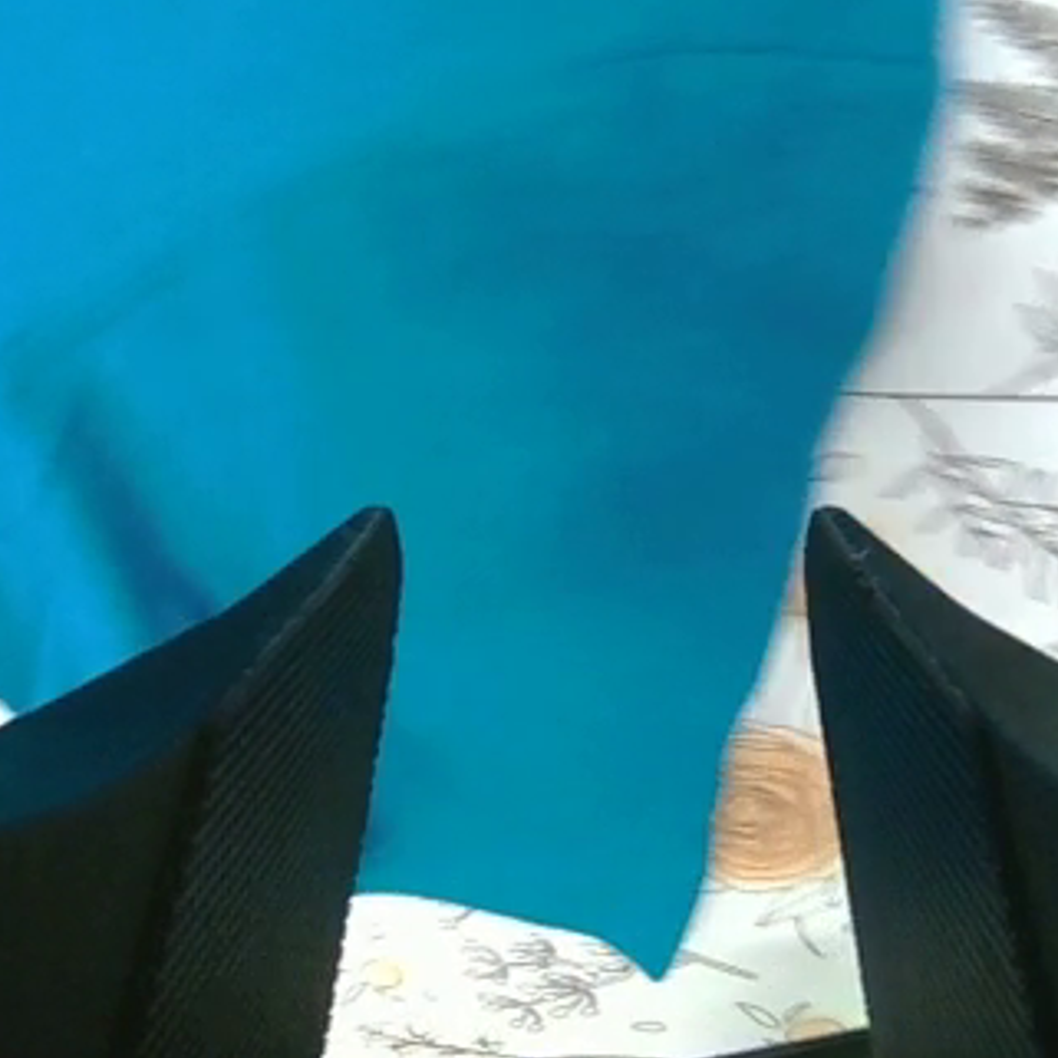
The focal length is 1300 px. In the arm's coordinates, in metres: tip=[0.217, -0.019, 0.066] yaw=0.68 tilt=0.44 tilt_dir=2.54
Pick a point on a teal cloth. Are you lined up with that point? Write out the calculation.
Teal cloth: pixel (215, 60)
Where the gripper would land: (651, 341)
Gap right in the picture ~ -0.063 m
Gap up in the picture ~ 0.041 m
Picture right, in the arm's axes = (cos(yaw), sin(yaw)) = (cos(0.68), sin(0.68)) = (0.778, 0.629)
Picture up, in the arm's axes = (-sin(yaw), cos(yaw)) = (-0.629, 0.778)
Move = gap right * picture right + gap up * picture up = -0.063 * (0.778, 0.629) + 0.041 * (-0.629, 0.778) = (-0.075, -0.008) m
New position = tip + move = (0.217, -0.019) + (-0.075, -0.008) = (0.142, -0.027) m
Distance to move = sqrt((-0.075)**2 + (-0.008)**2) = 0.075 m
Lined up (within 0.02 m)? 0.075 >= 0.02, so no
